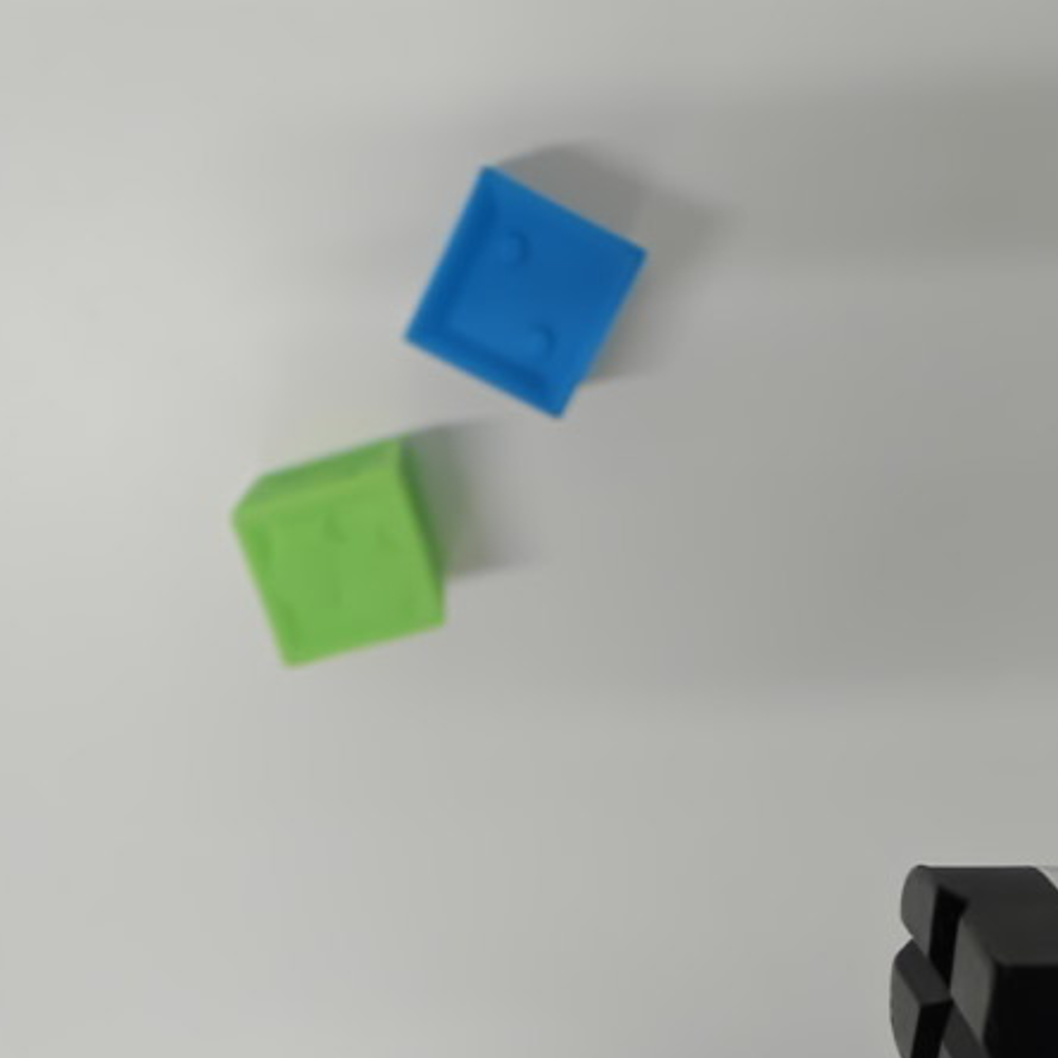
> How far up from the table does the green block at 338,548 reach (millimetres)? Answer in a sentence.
I'd say 52 mm.
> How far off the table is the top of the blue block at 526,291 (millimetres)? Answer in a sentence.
It reaches 51 mm.
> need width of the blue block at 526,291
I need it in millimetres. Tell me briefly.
About 53 mm, judging by the image.
